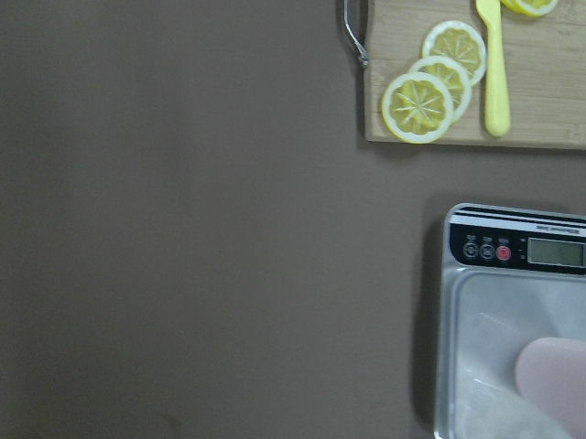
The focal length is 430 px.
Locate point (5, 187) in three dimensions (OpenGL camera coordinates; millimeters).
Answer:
(-221, 27, -326)

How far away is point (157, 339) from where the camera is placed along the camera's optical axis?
338 millimetres

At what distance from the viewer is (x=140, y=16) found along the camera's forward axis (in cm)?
34.3

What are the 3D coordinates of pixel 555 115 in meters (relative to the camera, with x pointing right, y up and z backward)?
(0.230, 0.094, -0.373)

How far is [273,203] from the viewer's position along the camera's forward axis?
353 millimetres

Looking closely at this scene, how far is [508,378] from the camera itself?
33.4 centimetres

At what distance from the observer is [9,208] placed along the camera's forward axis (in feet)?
1.068

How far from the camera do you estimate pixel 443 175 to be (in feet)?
1.227

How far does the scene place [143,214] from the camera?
339 mm

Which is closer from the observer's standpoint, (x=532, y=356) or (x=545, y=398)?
(x=545, y=398)

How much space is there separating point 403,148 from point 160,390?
0.283 m

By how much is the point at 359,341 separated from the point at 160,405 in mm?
168

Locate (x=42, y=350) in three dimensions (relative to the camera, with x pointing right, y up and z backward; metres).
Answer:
(-0.193, -0.099, -0.326)

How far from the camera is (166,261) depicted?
1.116 feet

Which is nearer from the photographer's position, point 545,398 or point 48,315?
point 545,398

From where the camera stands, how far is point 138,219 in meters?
0.338

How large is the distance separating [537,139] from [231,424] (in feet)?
1.159

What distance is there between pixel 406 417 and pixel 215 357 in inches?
6.70

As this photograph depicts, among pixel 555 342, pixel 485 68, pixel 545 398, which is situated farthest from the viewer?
pixel 485 68

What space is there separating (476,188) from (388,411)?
0.680ft

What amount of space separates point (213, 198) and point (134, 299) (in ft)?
0.334

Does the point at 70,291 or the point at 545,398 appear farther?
the point at 70,291

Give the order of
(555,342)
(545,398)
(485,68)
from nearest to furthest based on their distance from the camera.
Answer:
(545,398)
(555,342)
(485,68)
